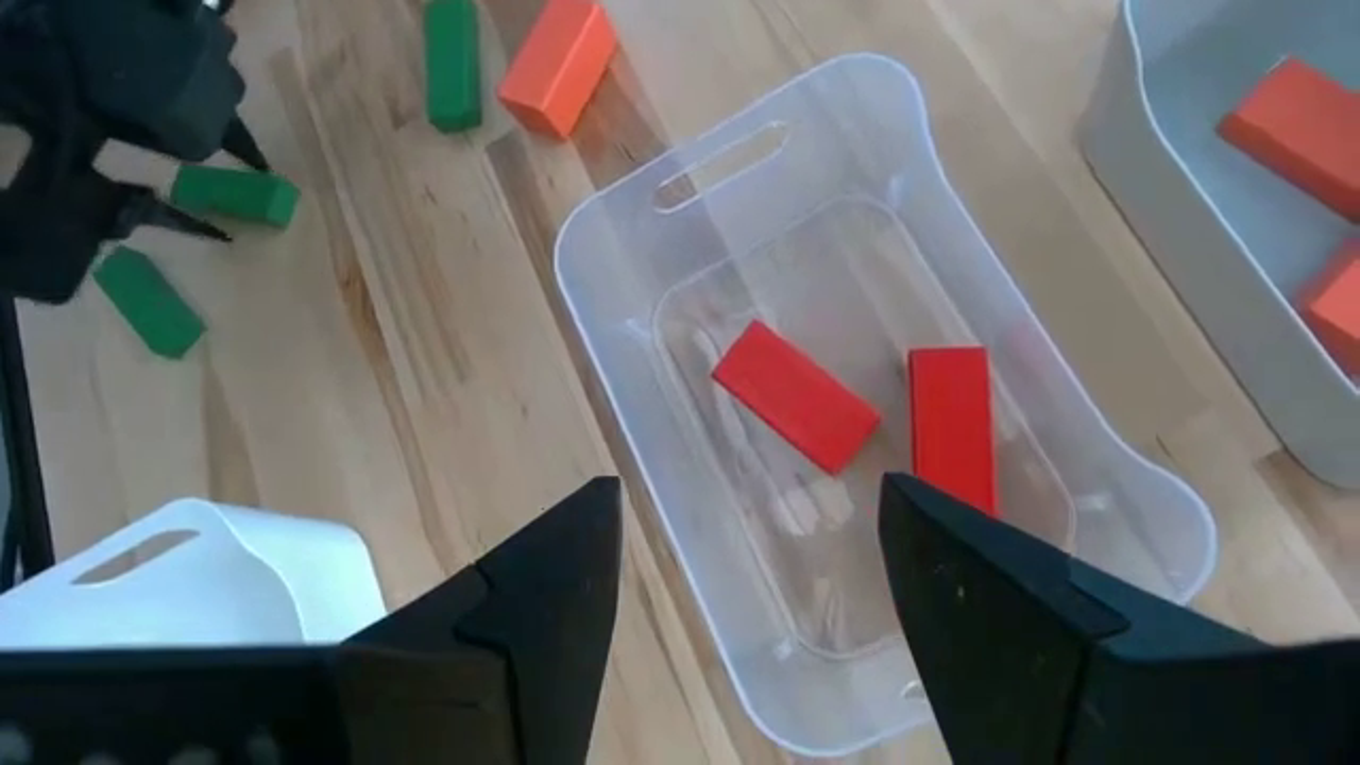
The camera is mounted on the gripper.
Toward the red block located at 768,372: must the green bar block located at 166,326 shift left or right in the frame? Answer: right
Would the red block located at 768,372 be narrow enough to fit between fingers spread 6 cm apart? Answer: yes
